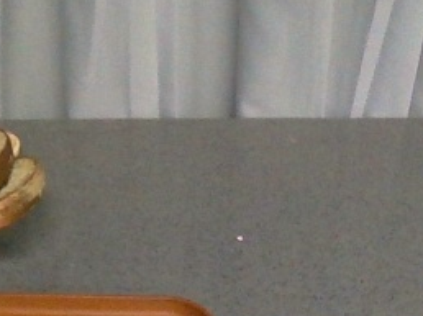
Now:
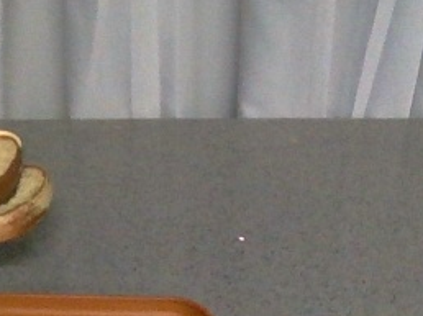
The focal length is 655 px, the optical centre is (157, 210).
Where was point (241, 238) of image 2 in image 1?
[240, 237]
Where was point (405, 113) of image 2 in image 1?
[404, 113]
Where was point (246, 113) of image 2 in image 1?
[245, 113]
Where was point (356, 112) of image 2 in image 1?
[355, 111]
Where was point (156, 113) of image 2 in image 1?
[155, 113]
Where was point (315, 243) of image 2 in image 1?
[314, 242]
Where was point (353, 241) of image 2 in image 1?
[351, 241]
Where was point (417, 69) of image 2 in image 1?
[415, 69]
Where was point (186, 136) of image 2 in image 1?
[184, 136]
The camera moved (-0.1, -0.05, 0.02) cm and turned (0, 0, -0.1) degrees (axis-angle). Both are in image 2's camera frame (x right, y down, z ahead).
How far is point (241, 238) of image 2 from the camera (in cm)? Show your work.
In image 1: (240, 237)
Lens distortion: small
Corrected for the turn = (240, 237) rotated by (0, 0, 0.1) degrees = (240, 237)
Disparity in x = 240 - 241 = -1 px, too small to triangulate
Depth: about 52.1 cm
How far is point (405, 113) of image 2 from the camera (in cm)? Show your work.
In image 1: (404, 113)
Lens distortion: small
Corrected for the turn = (404, 113) rotated by (0, 0, 0.1) degrees = (404, 113)
Disparity in x = 404 - 405 = -1 px, too small to triangulate
Depth: about 67.9 cm
